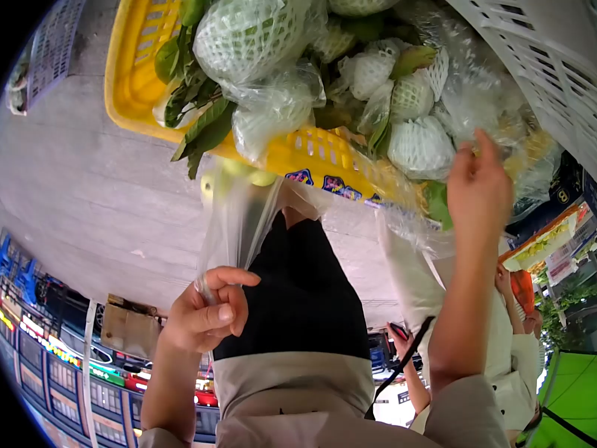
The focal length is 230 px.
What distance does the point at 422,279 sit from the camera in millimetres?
648

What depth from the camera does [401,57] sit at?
226mm

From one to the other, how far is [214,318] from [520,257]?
128.9cm

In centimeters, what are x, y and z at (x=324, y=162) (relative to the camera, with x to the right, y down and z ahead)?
(3.4, -8.4, 30.5)

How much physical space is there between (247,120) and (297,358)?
1.214 ft

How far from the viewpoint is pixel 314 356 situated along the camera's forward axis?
0.361 meters

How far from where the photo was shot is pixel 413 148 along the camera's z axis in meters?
0.294

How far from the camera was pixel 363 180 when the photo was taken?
1.061 ft

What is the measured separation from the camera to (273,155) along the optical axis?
0.277m

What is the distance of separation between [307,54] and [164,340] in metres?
0.422

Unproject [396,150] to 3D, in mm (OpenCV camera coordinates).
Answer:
(145, -113, 315)

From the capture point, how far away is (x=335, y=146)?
1.119 feet

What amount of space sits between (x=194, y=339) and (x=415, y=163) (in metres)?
0.379

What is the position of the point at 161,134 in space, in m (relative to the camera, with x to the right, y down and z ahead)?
(-0.161, -0.101, 0.216)

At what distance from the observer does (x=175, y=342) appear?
0.228 m

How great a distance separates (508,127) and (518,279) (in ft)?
3.266

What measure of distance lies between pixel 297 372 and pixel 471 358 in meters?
0.292

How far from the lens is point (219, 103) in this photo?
193 mm
